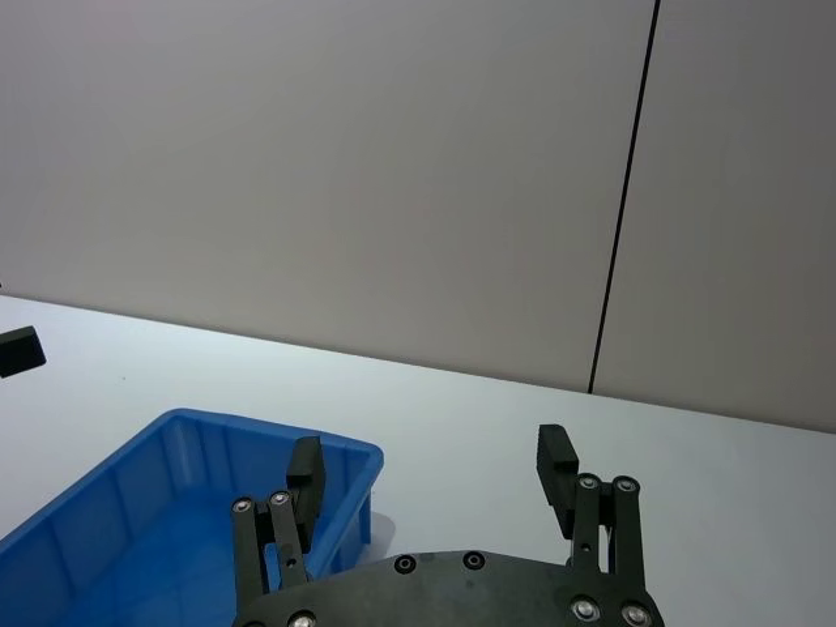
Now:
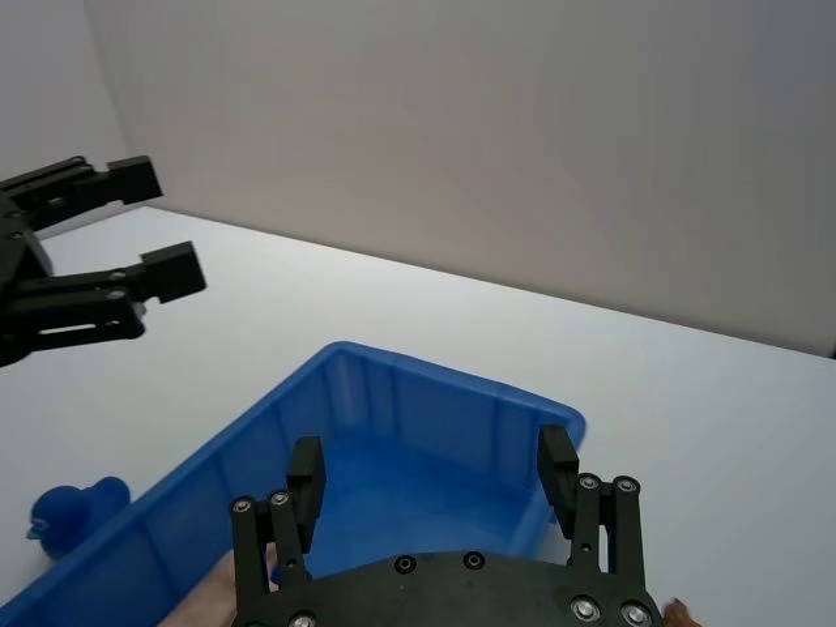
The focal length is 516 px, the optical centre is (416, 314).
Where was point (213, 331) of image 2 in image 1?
[44, 413]
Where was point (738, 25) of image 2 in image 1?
[485, 152]
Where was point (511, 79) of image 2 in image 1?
[327, 180]
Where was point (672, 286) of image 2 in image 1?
[468, 344]
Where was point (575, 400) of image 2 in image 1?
[391, 443]
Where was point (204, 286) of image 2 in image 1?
[44, 362]
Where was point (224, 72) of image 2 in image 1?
[57, 161]
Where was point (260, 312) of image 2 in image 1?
[97, 392]
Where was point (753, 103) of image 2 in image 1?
[503, 206]
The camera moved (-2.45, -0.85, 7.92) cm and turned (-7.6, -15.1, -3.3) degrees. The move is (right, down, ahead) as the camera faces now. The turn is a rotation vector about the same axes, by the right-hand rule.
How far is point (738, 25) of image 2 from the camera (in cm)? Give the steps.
In image 1: (485, 152)
Lens distortion: small
With the camera's turn undone = (485, 152) rotated by (7.6, 15.1, 3.3) degrees = (653, 65)
Shift in x = 653 − 738 = -85 px
Pixels from centre = 653 − 416 = 237 px
Depth = (focal length × move right − pixels from centre × move ahead) ÷ shift = (516 × (-2.45) − 237 × 7.92) ÷ (-85) = (-1264.2 − 1877.04) ÷ (-85) = -3141.24 ÷ (-85) = 37.0 cm
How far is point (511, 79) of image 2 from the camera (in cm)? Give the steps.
In image 1: (327, 180)
Lens distortion: small
With the camera's turn undone = (327, 180) rotated by (7.6, 15.1, 3.3) degrees = (473, 104)
Shift in x = 473 − 511 = -38 px
Pixels from centre = 473 − 416 = 57 px
Depth = (focal length × move right − pixels from centre × move ahead) ÷ shift = (516 × (-2.45) − 57 × 7.92) ÷ (-38) = (-1264.2 − 451.44) ÷ (-38) = -1715.64 ÷ (-38) = 45.1 cm
